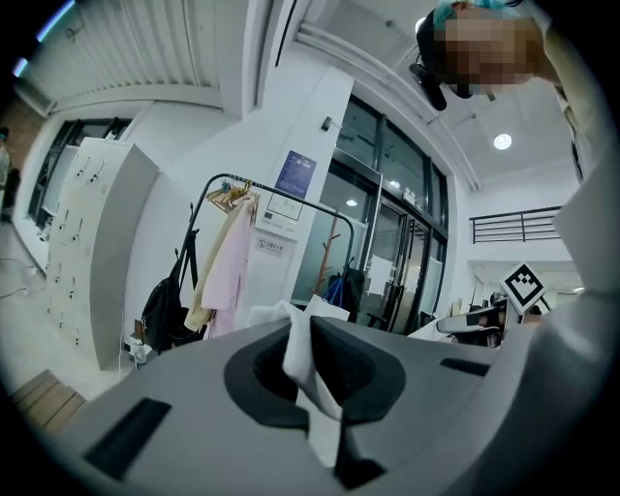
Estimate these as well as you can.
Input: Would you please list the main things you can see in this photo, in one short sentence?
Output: I can see a clothes rack with garments, pale lockers, glass doors, wall notices, a railing, a person and part of a gripper holding something white.
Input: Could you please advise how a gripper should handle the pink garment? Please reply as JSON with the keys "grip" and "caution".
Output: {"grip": "Pinch a fold of the fabric gently", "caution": "Move slowly so the fabric does not snag or pull the rack over"}
Input: How far does the camera sit from the spot at [383, 281]?
Output: 2.08 m
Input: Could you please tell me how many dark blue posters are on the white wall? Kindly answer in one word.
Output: One
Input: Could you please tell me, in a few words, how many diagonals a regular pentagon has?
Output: It has five diagonals.
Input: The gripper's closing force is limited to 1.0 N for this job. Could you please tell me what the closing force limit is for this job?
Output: The closing force limit is 1.0 N.
Input: Where along the depth axis is the clothes rack near [284, 194], counting from the camera?
Output: 0.90 m
